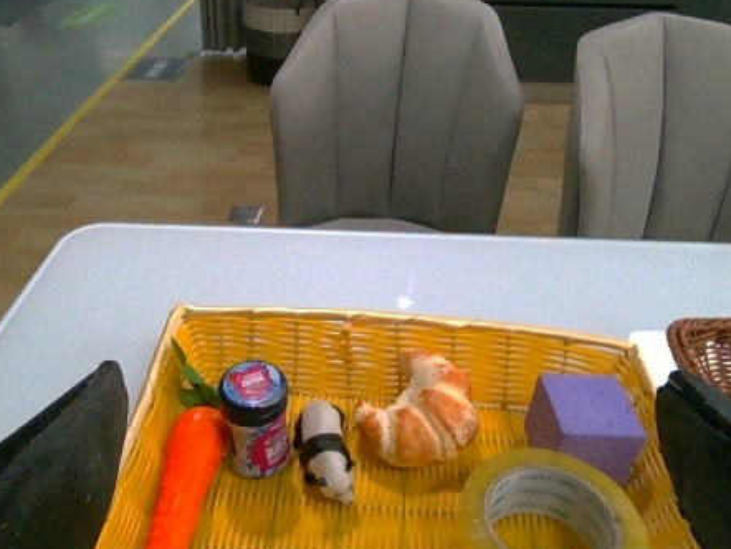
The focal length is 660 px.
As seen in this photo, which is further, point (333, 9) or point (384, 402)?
point (333, 9)

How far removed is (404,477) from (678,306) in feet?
1.268

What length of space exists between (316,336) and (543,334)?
186mm

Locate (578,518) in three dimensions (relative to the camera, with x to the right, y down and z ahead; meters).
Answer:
(0.142, 0.163, 0.455)

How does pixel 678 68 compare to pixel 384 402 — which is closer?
pixel 384 402

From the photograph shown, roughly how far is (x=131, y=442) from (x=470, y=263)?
0.457 m

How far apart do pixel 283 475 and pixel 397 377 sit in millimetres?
125

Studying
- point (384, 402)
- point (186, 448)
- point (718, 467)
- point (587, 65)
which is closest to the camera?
point (718, 467)

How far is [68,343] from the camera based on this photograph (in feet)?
2.048

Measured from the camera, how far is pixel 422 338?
1.801 ft

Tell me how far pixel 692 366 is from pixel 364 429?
0.257 metres

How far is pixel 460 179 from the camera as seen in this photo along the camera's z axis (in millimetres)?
1136

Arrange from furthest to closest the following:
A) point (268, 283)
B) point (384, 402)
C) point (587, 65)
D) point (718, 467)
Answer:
point (587, 65) > point (268, 283) > point (384, 402) > point (718, 467)

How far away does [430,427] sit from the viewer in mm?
484

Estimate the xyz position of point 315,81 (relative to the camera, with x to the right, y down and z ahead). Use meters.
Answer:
(-0.084, -0.318, 1.074)

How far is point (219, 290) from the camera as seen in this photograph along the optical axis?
711 millimetres

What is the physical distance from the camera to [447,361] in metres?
0.524

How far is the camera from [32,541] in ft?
0.240

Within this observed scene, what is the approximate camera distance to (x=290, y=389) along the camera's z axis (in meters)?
0.549

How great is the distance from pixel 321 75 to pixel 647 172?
0.561 m

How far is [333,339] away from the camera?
21.47 inches

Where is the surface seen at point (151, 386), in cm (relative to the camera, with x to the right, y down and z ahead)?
(-15.3, 8.0, 46.5)
